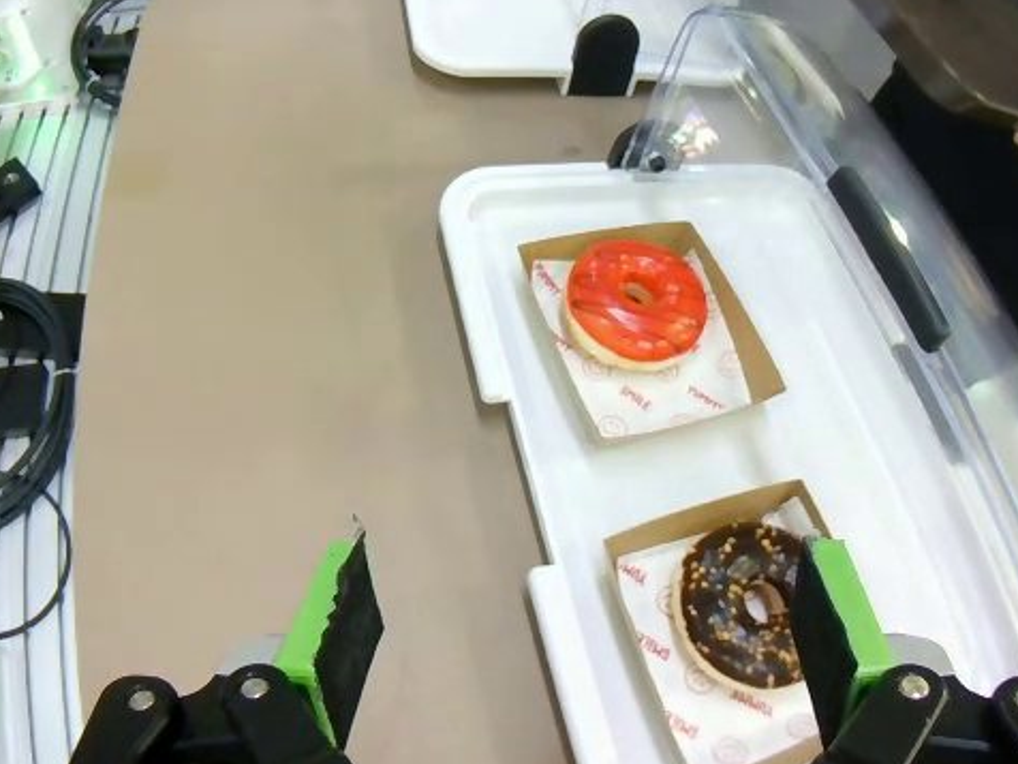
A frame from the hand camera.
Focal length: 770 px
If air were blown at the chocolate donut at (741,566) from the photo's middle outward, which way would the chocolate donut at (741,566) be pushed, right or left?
Right.
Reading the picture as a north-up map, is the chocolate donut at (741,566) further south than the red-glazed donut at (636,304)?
Yes.
